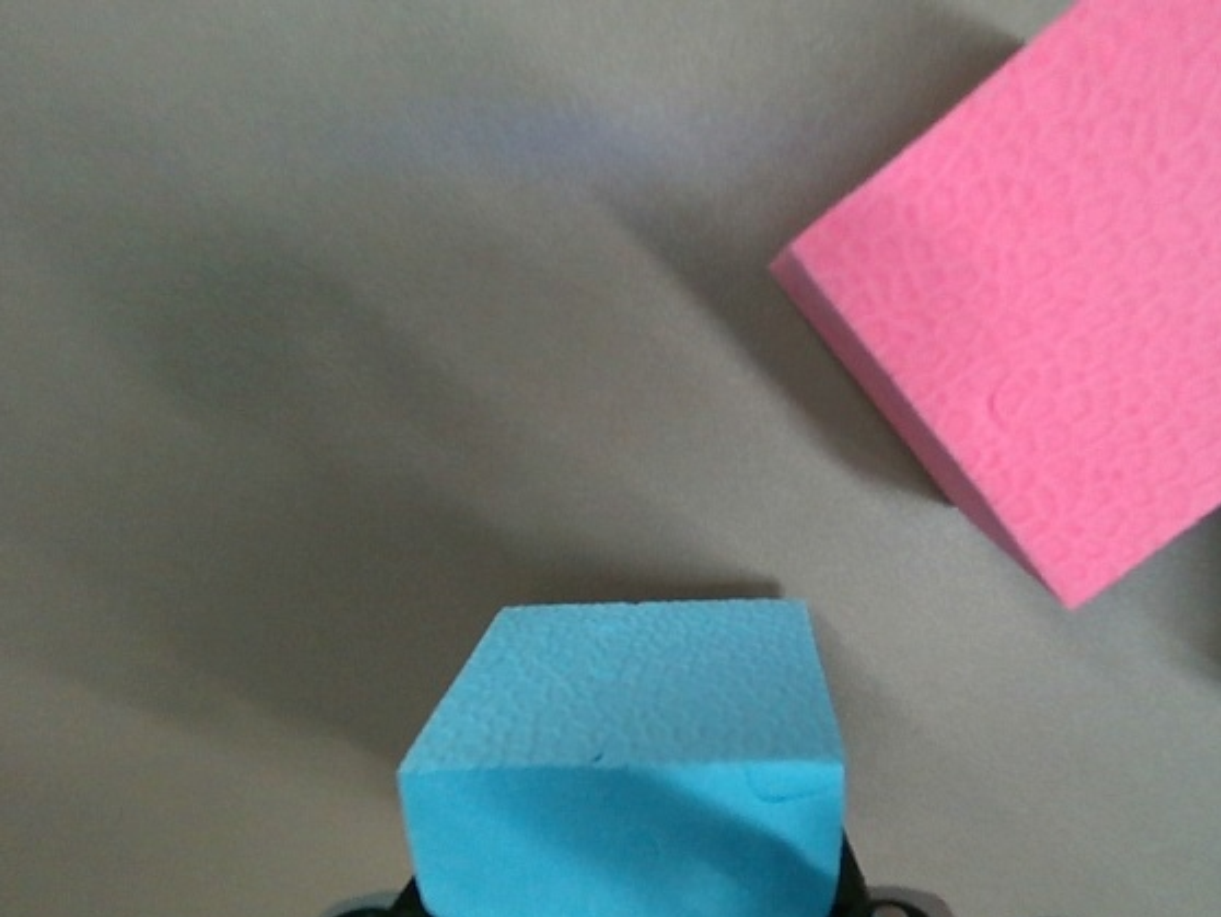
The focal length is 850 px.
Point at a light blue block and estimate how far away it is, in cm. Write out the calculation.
Location: (620, 786)
Edge pixels: (405, 825), (841, 825)
Apparent size = 841 - 405 = 436 px
Real size ≈ 5.8 cm
Depth = focal length × real size / apparent size = 850 × 5.8 / 436 = 11.3 cm
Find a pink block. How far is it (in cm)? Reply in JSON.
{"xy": [1117, 289], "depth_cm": 9.8}
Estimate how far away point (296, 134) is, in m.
0.151
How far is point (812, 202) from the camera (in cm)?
15.1
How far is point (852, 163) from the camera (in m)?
0.149
